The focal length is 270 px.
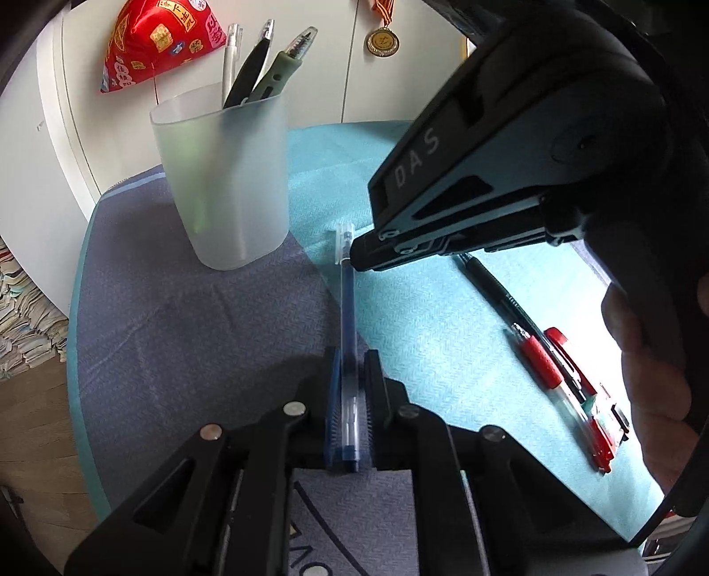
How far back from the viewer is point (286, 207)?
156mm

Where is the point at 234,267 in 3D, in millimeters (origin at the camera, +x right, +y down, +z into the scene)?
(-72, -13, 149)

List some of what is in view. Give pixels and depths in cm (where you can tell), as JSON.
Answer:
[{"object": "frosted pen cup", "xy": [223, 176], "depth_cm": 10.3}, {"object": "clear blue pen", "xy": [348, 310]}, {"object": "black pen", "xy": [492, 289], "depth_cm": 16.4}, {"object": "teal cloth", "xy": [422, 333], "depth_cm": 14.2}]

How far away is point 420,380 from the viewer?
127 mm

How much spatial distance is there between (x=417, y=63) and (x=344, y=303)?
59.6cm

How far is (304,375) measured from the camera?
0.121 m

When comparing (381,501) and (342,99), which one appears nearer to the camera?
(381,501)

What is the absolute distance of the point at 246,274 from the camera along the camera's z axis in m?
0.148

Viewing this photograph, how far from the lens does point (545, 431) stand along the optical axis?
11.3 centimetres

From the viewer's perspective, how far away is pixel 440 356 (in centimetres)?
13.6

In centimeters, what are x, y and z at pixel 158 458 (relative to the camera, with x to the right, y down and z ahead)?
(-9.1, 7.9, 8.2)

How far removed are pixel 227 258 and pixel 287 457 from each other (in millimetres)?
117

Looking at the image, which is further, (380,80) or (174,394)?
(380,80)

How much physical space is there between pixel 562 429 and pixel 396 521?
11.3cm

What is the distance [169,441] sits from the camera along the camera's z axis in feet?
0.290

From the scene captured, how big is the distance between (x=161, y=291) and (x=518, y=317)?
223 millimetres

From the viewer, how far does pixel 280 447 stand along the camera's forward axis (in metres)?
0.060

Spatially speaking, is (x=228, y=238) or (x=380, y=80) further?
(x=380, y=80)
